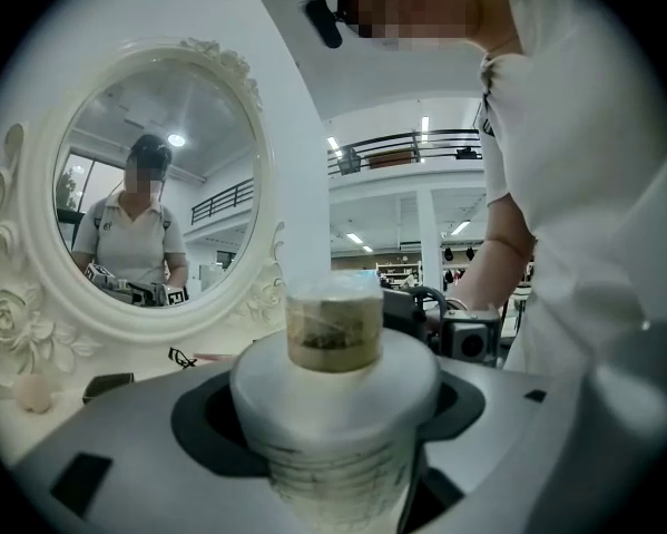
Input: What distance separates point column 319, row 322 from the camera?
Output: 6.8 centimeters
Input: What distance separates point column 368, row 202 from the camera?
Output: 294.7 centimeters
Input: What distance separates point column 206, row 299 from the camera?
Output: 25.9 centimeters
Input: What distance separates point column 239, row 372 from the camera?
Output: 6.5 centimeters
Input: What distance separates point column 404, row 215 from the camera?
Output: 356.3 centimeters
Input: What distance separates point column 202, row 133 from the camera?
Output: 296.5 centimeters
